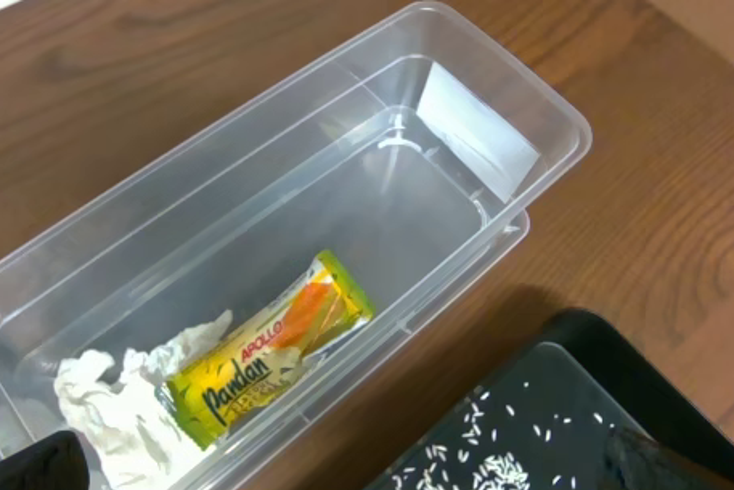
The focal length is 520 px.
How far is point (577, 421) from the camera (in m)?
0.32
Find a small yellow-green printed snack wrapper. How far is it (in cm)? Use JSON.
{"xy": [246, 371], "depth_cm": 30.0}
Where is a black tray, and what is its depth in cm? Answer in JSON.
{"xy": [582, 387], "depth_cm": 32.3}
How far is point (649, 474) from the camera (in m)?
0.08
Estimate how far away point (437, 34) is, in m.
0.31
